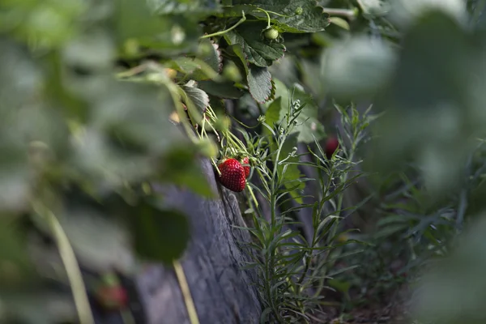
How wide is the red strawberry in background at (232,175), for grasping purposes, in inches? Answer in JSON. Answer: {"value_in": 1.0}
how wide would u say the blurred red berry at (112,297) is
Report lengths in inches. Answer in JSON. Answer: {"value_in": 0.9}
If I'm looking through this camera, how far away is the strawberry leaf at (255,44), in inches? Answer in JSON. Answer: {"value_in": 32.5}
